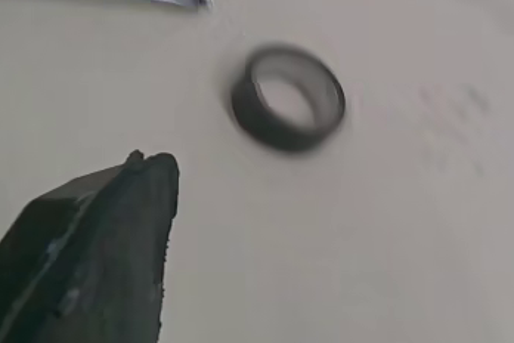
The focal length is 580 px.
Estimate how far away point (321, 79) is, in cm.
27.3
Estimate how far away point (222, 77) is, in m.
0.258
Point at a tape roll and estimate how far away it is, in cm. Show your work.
Location: (291, 65)
Edges: (248, 60), (325, 138)
Size in the image = sqrt((325 - 248)^2 + (138 - 60)^2) = 110 px
Physical size ≈ 4.7 cm
Distance from the camera = focal length * physical size / size in the image = 580 * 4.7 / 110 = 24.8 cm
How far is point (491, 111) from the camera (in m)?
0.352
